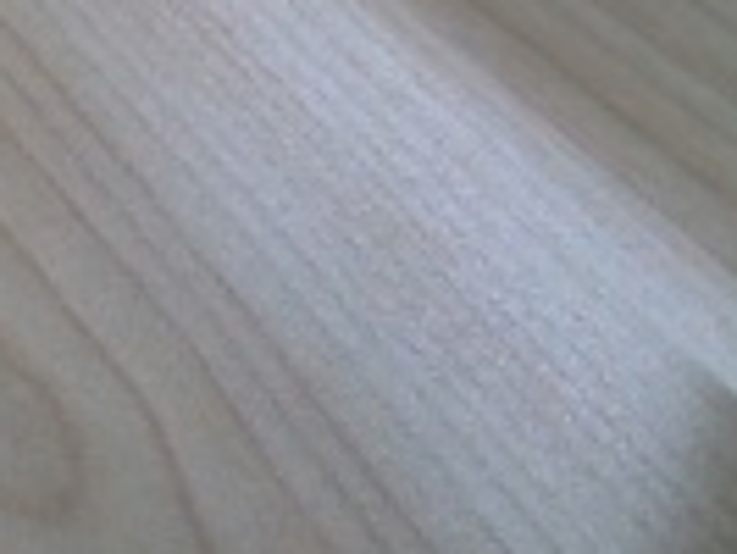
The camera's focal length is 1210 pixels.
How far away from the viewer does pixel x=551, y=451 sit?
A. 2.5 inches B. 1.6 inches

A.

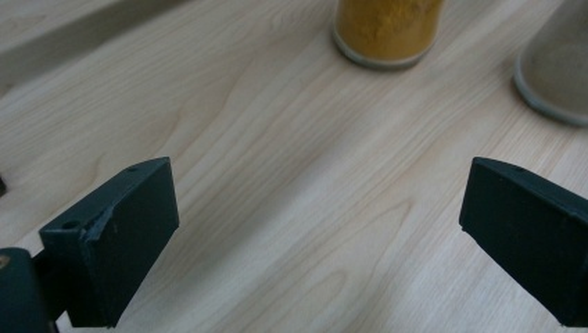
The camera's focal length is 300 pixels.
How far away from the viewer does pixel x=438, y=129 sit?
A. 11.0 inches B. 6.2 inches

B.

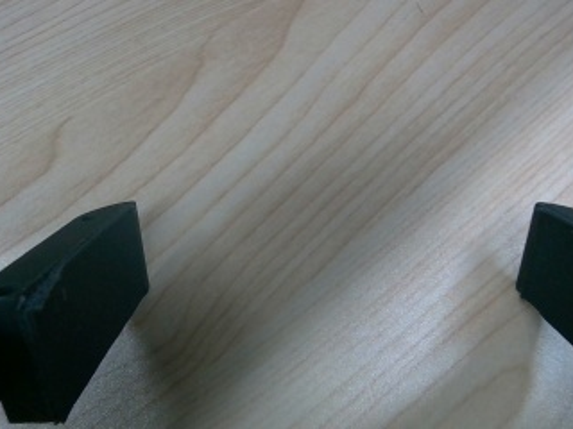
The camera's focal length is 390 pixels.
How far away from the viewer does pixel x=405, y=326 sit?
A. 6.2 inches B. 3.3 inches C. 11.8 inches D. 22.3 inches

B.

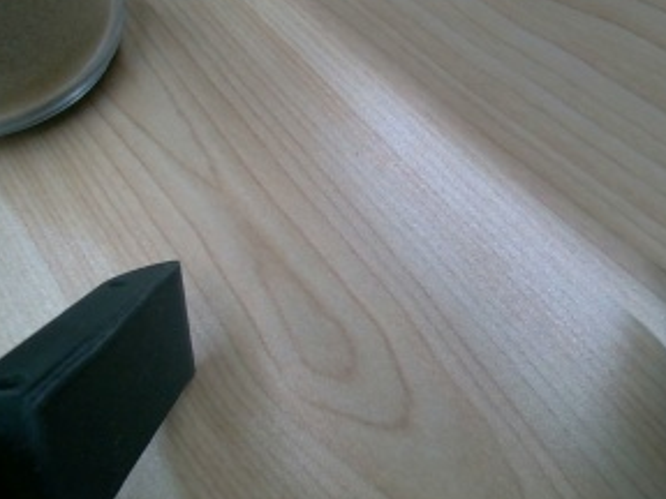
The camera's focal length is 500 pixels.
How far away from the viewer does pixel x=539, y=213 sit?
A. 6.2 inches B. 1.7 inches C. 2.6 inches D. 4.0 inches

C.

